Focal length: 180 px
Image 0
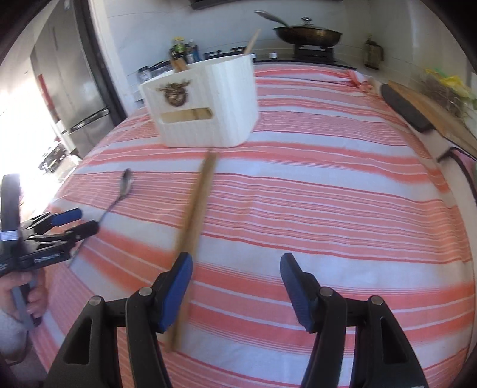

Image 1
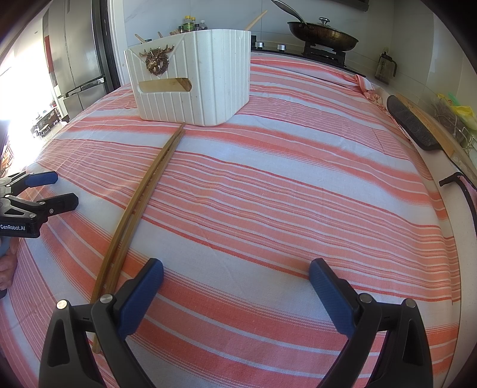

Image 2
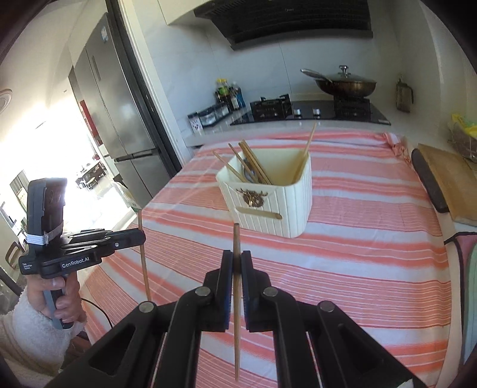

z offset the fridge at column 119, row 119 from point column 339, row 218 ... 62 cm.
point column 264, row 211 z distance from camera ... 32 cm.
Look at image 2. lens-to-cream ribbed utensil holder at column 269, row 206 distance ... 31 cm.
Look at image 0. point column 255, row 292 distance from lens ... 13 cm.
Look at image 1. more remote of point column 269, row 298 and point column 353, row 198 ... Point column 353, row 198.
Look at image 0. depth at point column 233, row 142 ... 25 cm.
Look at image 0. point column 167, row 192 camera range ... 22 cm.
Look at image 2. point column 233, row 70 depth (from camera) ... 104 cm.
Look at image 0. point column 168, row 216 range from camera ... 19 cm.
